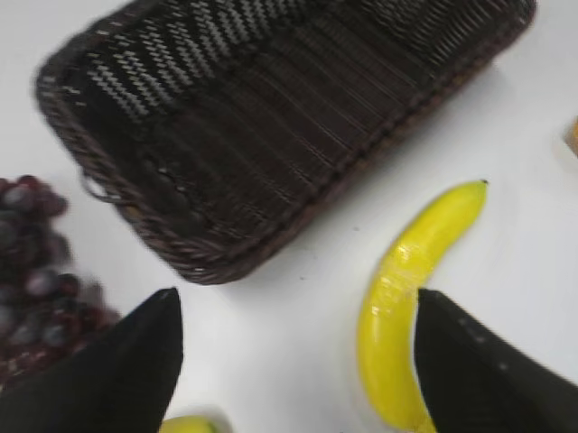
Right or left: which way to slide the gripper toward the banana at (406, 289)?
right
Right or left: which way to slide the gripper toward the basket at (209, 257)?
left
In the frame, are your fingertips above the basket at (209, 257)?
no
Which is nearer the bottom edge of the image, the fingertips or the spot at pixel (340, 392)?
the spot at pixel (340, 392)
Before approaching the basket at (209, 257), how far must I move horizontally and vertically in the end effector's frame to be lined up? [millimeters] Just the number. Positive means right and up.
-48, -40
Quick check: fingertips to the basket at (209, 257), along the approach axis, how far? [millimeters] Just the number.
115
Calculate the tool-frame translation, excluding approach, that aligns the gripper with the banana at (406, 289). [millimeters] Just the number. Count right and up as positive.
78, -92
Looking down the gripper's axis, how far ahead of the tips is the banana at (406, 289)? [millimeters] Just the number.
169
